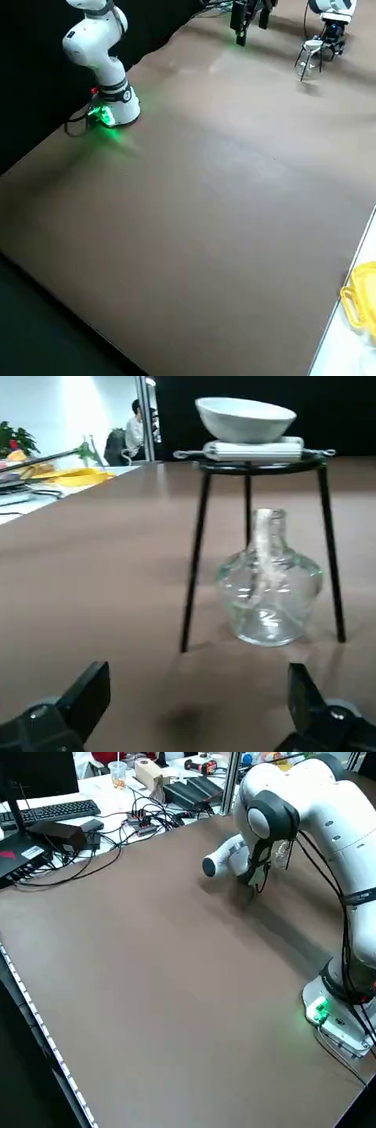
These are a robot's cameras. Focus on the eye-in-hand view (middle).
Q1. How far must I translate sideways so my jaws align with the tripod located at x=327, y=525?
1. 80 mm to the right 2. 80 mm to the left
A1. 1

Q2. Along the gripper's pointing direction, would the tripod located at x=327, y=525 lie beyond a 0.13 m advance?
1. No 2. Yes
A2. 1

